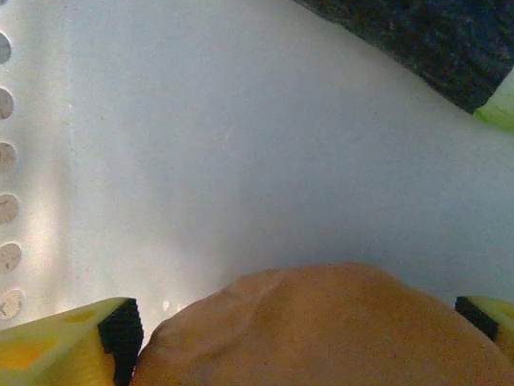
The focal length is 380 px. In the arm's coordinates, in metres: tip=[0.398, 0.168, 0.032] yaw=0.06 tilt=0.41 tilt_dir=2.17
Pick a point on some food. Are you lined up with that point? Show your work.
Food: pixel (321, 334)
Going straight down, the gripper lands at: (295, 317)
Error right in the picture ~ 0.011 m
Error up in the picture ~ 0.010 m, ignoring height (the point only appears below the landing spot because of the viewpoint)
Picture right, in the arm's axes = (cos(yaw), sin(yaw)) = (cos(0.06), sin(0.06)) = (0.998, 0.060)
Picture up, in the arm's axes = (-sin(yaw), cos(yaw)) = (-0.060, 0.998)
Move = error right * picture right + error up * picture up = 0.011 * (0.998, 0.060) + 0.010 * (-0.060, 0.998) = (0.010, 0.011) m
Target = tip + move = (0.398, 0.168) + (0.010, 0.011) = (0.408, 0.179) m
Distance to move = sqrt(0.010**2 + 0.011**2) = 0.015 m
Lined up (within 0.02 m)? 0.015 < 0.02, so yes
